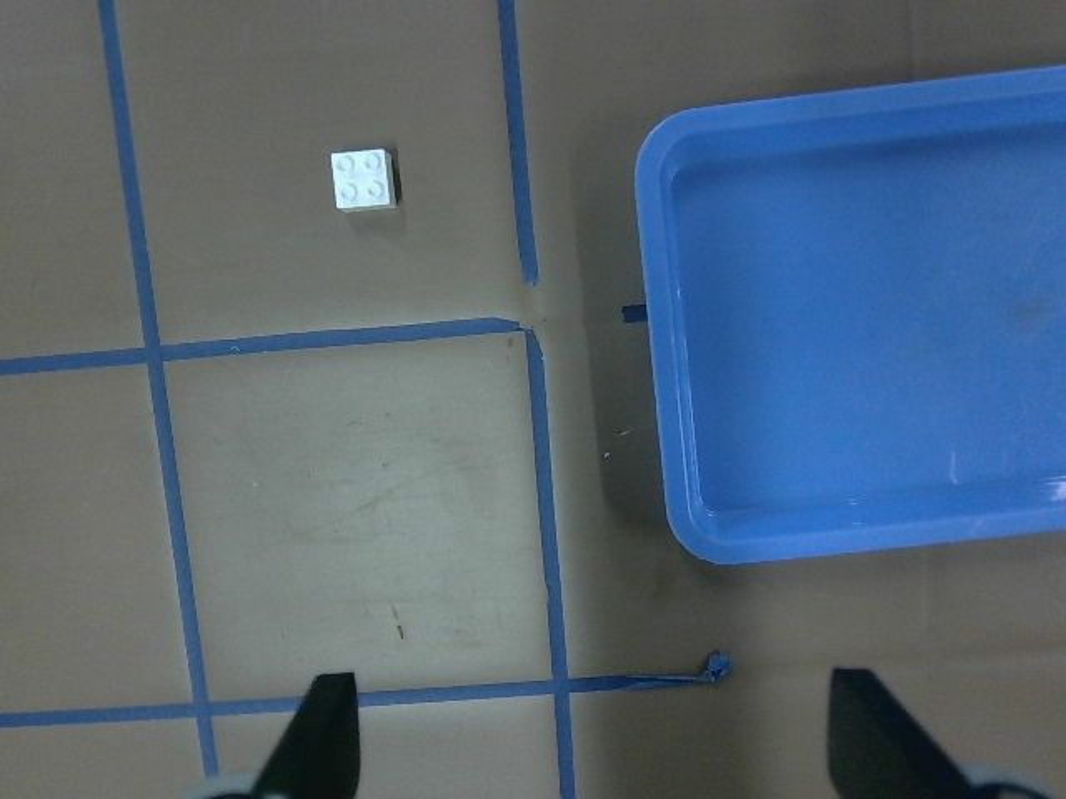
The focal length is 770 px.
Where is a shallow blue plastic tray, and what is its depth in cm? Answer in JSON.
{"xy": [853, 248], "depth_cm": 46.9}
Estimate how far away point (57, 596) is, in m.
0.51
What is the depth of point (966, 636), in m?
0.50
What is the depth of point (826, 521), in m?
0.47
